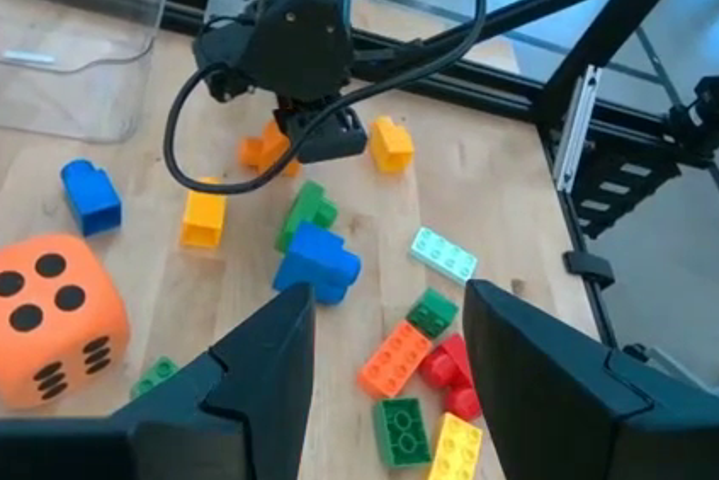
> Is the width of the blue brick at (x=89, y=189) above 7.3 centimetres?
No.
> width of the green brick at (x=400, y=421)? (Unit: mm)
37 millimetres.
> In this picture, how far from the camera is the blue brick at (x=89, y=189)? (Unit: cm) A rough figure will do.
43 centimetres.
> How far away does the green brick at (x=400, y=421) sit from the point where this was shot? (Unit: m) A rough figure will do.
0.41 metres.
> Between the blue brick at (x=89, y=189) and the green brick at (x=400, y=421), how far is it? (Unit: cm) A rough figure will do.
30 centimetres.
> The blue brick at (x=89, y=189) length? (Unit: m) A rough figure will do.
0.06 metres.
